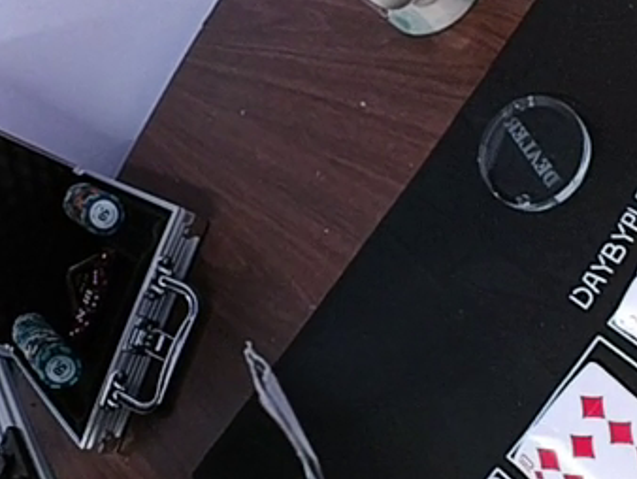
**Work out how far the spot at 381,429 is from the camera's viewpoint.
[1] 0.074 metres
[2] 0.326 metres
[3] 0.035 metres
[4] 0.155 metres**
[2]

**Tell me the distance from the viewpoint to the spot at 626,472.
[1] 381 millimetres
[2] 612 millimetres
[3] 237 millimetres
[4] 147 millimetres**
[3]

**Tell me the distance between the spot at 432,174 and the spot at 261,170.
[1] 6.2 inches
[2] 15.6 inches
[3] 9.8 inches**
[1]

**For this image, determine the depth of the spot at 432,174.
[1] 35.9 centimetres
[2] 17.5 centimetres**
[1]

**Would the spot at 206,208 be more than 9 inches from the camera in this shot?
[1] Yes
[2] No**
[1]

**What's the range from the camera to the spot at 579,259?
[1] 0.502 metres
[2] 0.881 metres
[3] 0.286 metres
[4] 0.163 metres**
[3]

